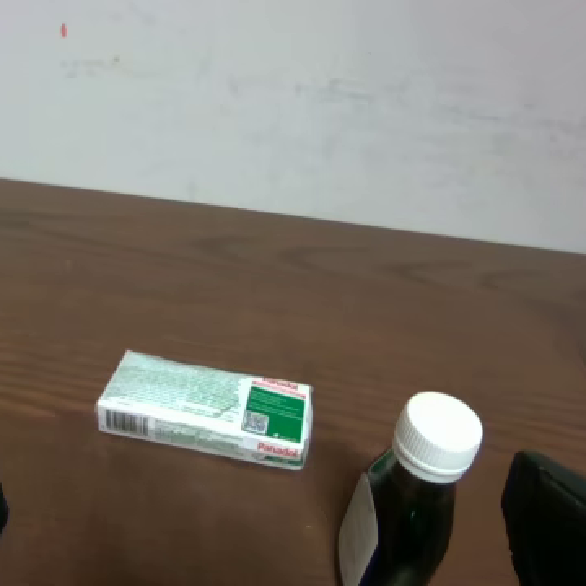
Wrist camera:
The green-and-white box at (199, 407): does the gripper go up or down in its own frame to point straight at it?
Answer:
down
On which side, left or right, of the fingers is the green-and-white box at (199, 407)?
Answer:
left
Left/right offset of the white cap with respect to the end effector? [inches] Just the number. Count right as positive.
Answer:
2.9
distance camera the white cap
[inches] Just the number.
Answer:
7.6
